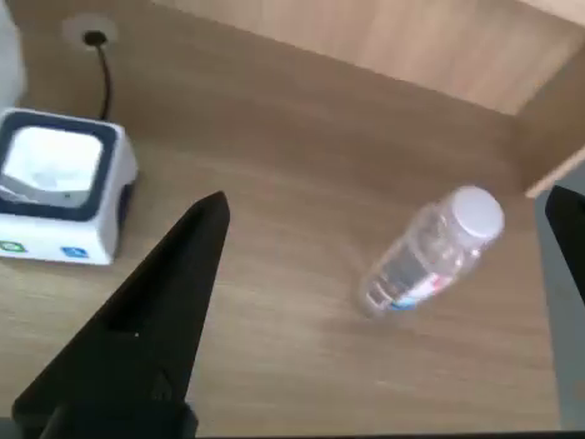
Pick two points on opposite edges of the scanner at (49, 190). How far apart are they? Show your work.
Actual size ~ 11.9 cm
Opposite edges: (39, 259), (61, 115)
Size in pixels = sqrt((61 - 39)**2 + (259 - 115)**2) = 146 px
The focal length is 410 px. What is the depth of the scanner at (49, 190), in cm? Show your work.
Distance = focal length * actual size / size in pixels = 410 * 11.9 / 146 = 33.4 cm
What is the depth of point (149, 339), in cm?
7.2
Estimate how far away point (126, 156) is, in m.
0.362
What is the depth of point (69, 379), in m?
0.065
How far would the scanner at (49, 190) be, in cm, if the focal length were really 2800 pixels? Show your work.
Distance = focal length * actual size / size in pixels = 2800 * 11.9 / 146 = 228.2 cm
